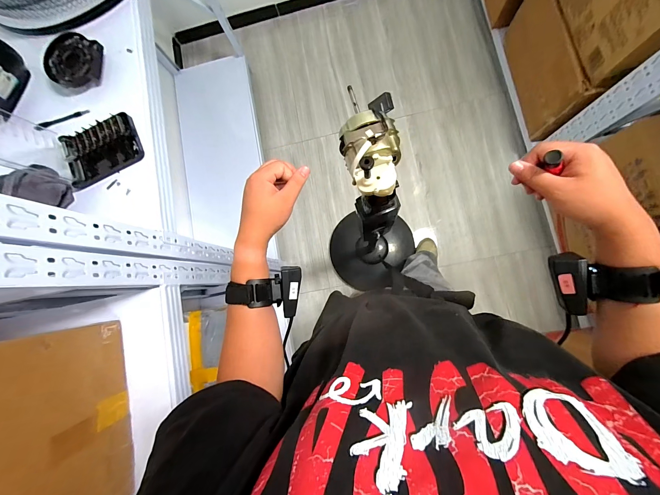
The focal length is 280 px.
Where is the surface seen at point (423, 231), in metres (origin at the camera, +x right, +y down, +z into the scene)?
(0.464, -0.081, 1.413)

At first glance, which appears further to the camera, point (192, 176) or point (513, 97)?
point (192, 176)

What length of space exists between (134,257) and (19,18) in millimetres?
739

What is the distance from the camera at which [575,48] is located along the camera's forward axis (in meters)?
0.958

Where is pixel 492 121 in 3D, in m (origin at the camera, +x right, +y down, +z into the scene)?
(0.821, -0.634, 1.430)

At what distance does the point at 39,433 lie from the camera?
1.275 ft

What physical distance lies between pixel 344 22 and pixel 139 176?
161.6cm

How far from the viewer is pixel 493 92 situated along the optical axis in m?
1.444

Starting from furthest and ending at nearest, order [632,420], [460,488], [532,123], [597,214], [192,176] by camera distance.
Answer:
[192,176], [532,123], [597,214], [632,420], [460,488]

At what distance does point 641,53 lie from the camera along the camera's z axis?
30.73 inches

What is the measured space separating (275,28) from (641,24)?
161.9 centimetres

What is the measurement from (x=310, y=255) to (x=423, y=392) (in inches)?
48.81

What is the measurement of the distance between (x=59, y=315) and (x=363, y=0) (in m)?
1.996

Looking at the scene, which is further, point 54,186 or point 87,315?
point 87,315

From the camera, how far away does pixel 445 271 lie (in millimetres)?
1372

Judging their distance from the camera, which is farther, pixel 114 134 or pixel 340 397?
pixel 114 134

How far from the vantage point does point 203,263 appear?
717 millimetres

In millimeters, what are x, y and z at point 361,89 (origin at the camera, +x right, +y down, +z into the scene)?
(175, -878, 1577)

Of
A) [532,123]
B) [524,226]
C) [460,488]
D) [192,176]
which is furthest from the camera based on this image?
[192,176]

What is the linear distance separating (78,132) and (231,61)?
116.4 centimetres

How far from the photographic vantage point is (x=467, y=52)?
1488 mm

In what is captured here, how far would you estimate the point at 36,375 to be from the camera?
39.2cm

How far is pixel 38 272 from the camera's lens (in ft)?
1.164
